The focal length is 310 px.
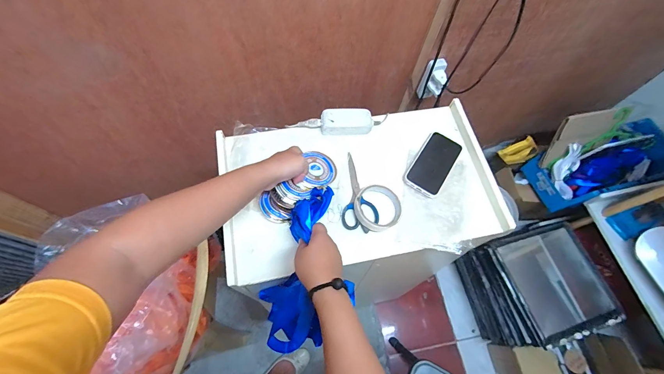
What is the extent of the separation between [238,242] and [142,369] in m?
0.27

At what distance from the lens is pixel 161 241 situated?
0.34 meters

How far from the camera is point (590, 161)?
1082 millimetres

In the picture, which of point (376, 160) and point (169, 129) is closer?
point (376, 160)

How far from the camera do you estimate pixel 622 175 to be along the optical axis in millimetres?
1077

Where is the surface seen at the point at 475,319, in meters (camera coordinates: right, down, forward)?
(0.603, 0.559, 1.318)

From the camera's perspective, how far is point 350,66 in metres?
0.77

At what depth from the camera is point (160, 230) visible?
34.1 cm

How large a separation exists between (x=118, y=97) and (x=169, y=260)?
0.51 m

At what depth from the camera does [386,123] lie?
676mm

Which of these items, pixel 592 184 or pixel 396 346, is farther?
pixel 396 346

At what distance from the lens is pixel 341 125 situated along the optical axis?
25.34 inches

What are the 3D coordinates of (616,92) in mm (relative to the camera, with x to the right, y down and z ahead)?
(1038, -344, 1143)

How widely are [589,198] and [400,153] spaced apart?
833 mm

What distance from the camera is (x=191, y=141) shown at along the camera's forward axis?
889 millimetres

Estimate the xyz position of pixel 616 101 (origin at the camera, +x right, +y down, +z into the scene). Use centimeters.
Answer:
(106.5, -32.1, 117.3)

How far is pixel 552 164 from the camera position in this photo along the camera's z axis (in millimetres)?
1108

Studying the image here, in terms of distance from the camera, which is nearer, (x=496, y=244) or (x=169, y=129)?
(x=169, y=129)

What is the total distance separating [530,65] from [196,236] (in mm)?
974

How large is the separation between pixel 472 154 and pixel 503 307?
0.76 meters

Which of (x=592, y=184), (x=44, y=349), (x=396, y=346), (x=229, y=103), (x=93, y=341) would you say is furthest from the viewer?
(x=396, y=346)

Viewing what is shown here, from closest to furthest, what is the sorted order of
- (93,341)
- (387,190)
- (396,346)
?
(93,341)
(387,190)
(396,346)

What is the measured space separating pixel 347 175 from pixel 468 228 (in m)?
0.25
